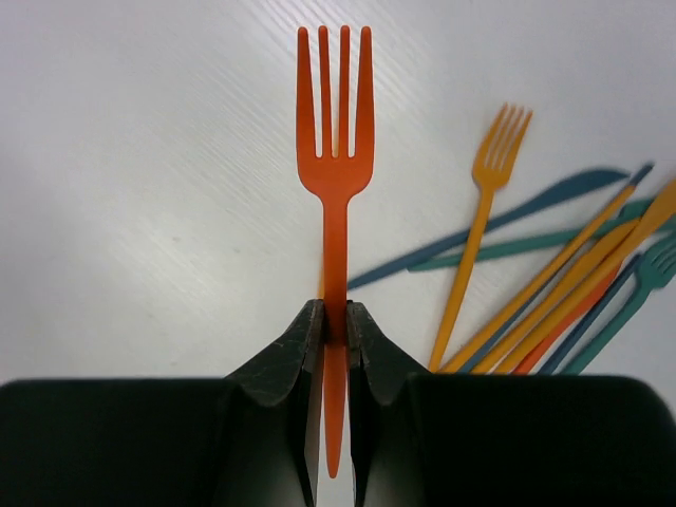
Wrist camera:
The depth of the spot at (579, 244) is 24.0cm.
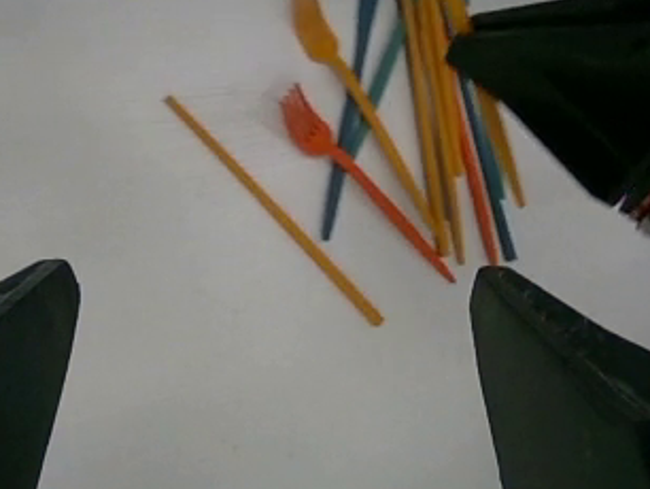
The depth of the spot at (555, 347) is 10.4cm.
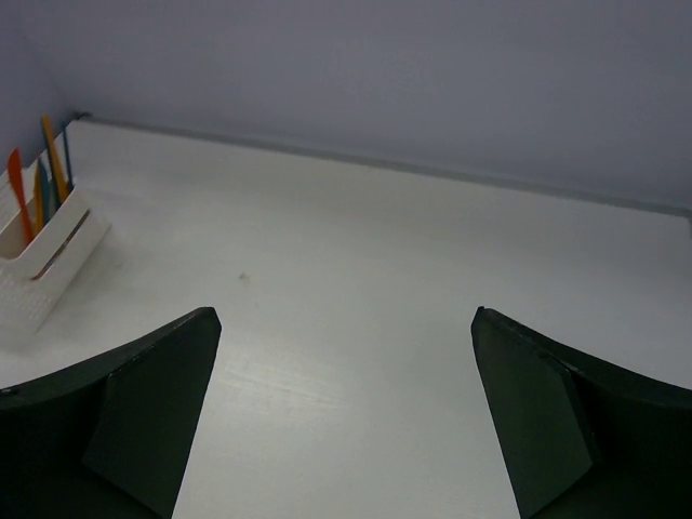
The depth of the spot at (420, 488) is 44.5cm.
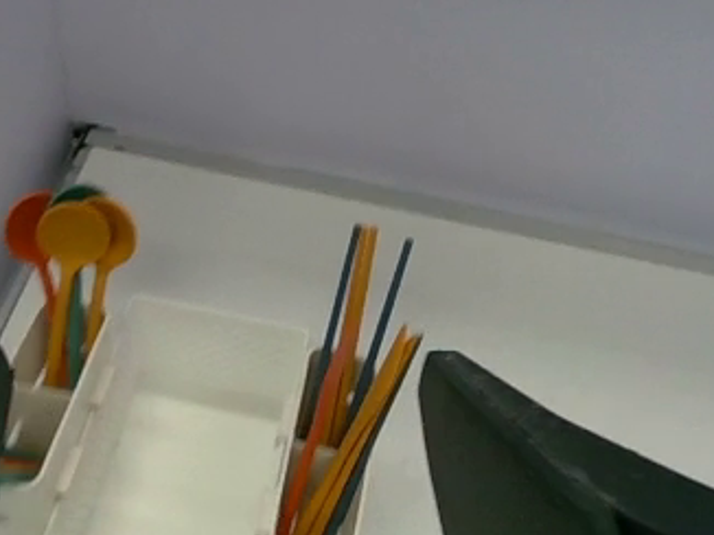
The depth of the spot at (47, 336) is 50.6cm.
